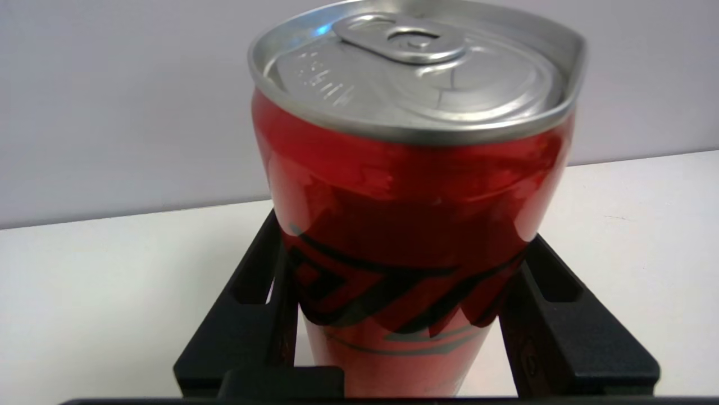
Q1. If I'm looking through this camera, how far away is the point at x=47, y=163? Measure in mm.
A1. Approximately 229 millimetres.

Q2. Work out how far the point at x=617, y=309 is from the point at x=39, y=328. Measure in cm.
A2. Around 32.2 centimetres.

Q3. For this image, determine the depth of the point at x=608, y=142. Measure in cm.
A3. I'd estimate 28.6 centimetres.

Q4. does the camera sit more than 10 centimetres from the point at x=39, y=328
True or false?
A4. true

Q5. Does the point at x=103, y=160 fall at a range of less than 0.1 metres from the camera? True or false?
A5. false

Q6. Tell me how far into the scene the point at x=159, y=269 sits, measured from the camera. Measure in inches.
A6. The depth is 9.0 inches.

